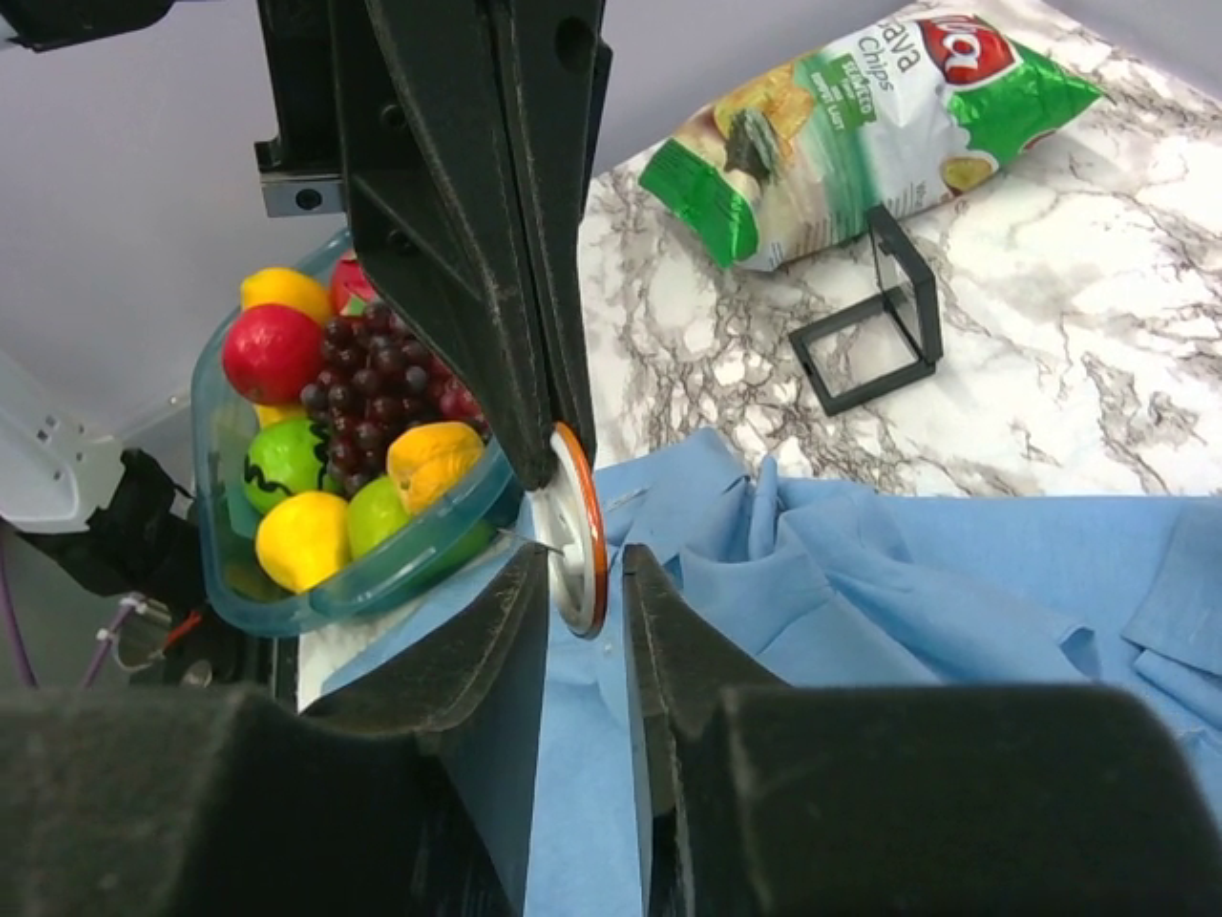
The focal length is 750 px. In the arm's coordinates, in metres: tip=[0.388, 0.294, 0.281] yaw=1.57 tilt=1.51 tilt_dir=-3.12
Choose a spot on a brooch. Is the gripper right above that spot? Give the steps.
Brooch: at (577, 526)
Going straight down, the gripper lands at: (585, 561)
Error right in the picture ≈ 0.004 m
Error up in the picture ≈ 0.000 m
Picture right, in the arm's axes = (cos(yaw), sin(yaw)) = (cos(1.57), sin(1.57)) = (0.001, 1.000)
Picture up, in the arm's axes = (-sin(yaw), cos(yaw)) = (-1.000, 0.001)
Move = error right * picture right + error up * picture up = 0.004 * (0.001, 1.000) + 0.000 * (-1.000, 0.001) = (0.000, 0.004) m
Target = tip + move = (0.388, 0.294) + (0.000, 0.004) = (0.388, 0.298) m
Length of the move = sqrt(0.000^2 + 0.004^2) = 0.004 m
Lined up (within 0.02 m)? 0.004 < 0.02, so yes
